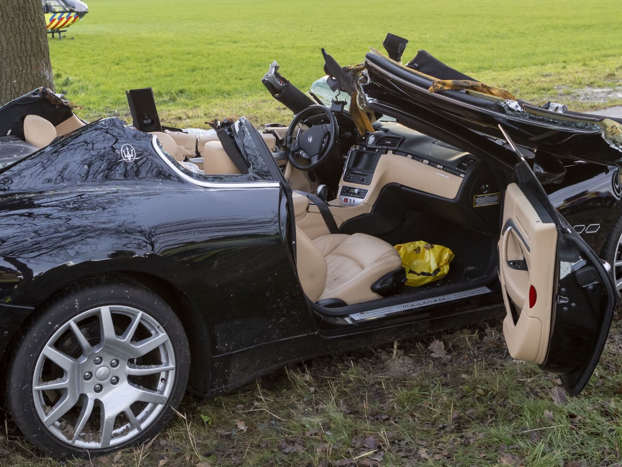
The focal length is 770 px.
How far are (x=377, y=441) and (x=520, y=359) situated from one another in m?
0.67

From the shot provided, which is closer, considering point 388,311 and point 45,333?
point 45,333

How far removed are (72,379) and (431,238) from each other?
2.37 metres

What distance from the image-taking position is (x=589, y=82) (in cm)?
1492

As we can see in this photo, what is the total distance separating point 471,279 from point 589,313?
1079mm

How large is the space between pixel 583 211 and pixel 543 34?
2492 centimetres

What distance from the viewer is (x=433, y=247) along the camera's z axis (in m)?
4.37

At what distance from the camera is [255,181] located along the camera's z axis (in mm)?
3333

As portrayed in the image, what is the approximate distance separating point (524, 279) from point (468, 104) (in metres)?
0.76

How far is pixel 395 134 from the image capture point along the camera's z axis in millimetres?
4699

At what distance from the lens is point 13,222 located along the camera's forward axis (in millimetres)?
2769

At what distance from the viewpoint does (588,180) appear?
4.11 m

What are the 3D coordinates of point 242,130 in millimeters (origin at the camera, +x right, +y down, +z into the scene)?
(-333, -507, 3731)

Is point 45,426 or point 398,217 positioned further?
point 398,217

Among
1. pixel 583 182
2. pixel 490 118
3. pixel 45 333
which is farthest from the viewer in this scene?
pixel 583 182

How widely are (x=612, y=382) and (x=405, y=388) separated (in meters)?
0.93

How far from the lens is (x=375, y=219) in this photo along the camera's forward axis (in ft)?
15.1

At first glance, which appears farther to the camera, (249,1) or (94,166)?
(249,1)

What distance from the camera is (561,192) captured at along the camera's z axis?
4047mm

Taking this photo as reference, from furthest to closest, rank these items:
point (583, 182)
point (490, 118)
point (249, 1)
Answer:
point (249, 1), point (583, 182), point (490, 118)

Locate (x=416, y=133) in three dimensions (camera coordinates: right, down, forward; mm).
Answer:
(627, -601, 4672)

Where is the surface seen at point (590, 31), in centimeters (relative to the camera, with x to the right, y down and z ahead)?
(969, -704, 2747)

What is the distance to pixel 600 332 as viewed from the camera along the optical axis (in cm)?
310
